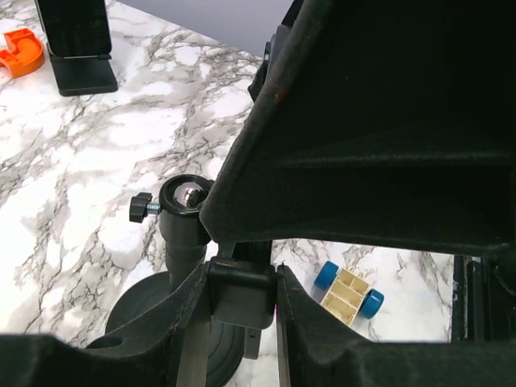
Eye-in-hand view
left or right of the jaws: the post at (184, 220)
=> left
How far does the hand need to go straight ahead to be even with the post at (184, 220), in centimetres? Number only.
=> 2.4
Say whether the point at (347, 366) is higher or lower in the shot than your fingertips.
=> lower
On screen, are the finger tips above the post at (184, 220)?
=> no
